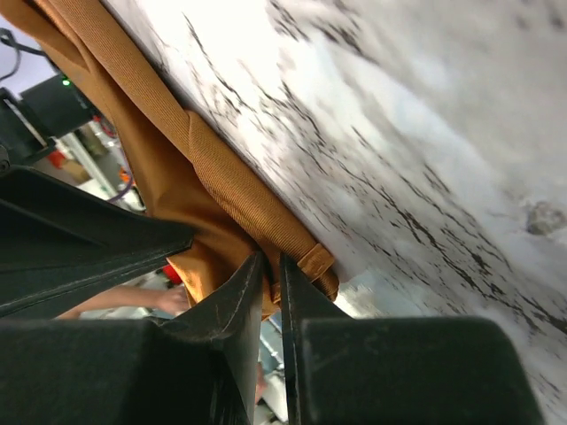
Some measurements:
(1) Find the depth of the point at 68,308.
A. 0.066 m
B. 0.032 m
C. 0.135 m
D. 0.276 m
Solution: C. 0.135 m
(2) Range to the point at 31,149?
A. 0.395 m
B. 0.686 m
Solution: A. 0.395 m
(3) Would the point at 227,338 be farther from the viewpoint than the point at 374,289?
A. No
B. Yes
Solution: A. No
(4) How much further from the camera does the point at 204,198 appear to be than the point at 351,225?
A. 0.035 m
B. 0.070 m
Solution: B. 0.070 m
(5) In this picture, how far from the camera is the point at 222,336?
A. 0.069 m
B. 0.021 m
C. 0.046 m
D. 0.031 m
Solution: A. 0.069 m
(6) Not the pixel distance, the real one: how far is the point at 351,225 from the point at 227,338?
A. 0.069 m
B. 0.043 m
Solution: B. 0.043 m
